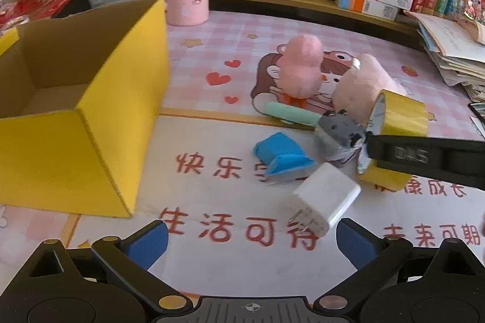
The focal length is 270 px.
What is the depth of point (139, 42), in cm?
21.3
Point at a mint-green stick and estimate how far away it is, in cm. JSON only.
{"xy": [292, 116], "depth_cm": 29.2}
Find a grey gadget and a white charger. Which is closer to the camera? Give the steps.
Grey gadget: at (340, 134), depth ≈ 23.6 cm
White charger: at (325, 200), depth ≈ 21.3 cm
Comparison: 21.3 < 23.6
Answer: white charger
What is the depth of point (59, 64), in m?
0.31
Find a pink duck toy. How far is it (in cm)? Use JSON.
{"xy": [301, 68], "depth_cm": 29.7}
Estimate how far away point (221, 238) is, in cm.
21.3
